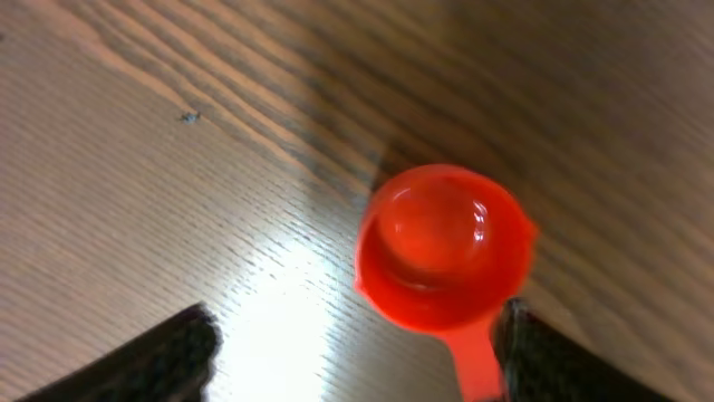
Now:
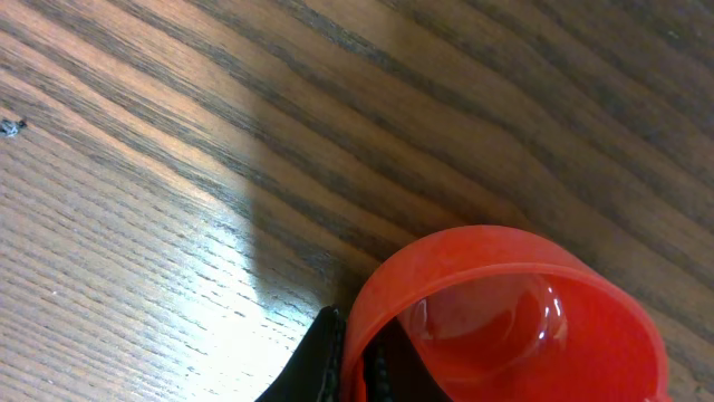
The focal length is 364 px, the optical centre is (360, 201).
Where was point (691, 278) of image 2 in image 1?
[583, 226]
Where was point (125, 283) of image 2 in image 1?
[239, 214]
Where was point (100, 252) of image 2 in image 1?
[227, 194]
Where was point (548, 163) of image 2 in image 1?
[493, 150]
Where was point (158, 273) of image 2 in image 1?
[260, 208]
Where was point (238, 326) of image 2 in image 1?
[304, 246]
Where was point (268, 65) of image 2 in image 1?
[338, 89]
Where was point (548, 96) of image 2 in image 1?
[492, 112]
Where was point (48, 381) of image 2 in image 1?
[179, 279]
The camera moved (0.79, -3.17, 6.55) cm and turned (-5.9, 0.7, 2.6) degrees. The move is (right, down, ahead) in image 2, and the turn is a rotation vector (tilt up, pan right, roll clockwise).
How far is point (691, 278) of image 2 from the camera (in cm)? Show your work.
Match in image 1: (583, 226)
Lens distortion: small
With the camera's turn undone = (583, 226) rotated by (5.9, -0.7, -2.6) degrees = (577, 178)
Shift in x = 577 - 691 = -114 px
Pixels from centre = 577 - 360 = 217 px
Depth = (focal length * move right - pixels from centre * move ahead) / shift = (364 * 0.79 - 217 * 6.55) / (-114) = (287.56 - 1421.35) / (-114) = -1133.79 / (-114) = 9.9 cm
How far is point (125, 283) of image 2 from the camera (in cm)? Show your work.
Match in image 1: (239, 214)
Lens distortion: small
With the camera's turn undone = (239, 214) rotated by (5.9, -0.7, -2.6) degrees = (234, 182)
Shift in x = 234 - 125 = 109 px
Pixels from centre = 234 - 360 = -126 px
Depth = (focal length * move right - pixels from centre * move ahead) / shift = (364 * 0.79 - (-126) * 6.55) / 109 = (287.56 - (-825.3)) / 109 = 1112.86 / 109 = 10.2 cm
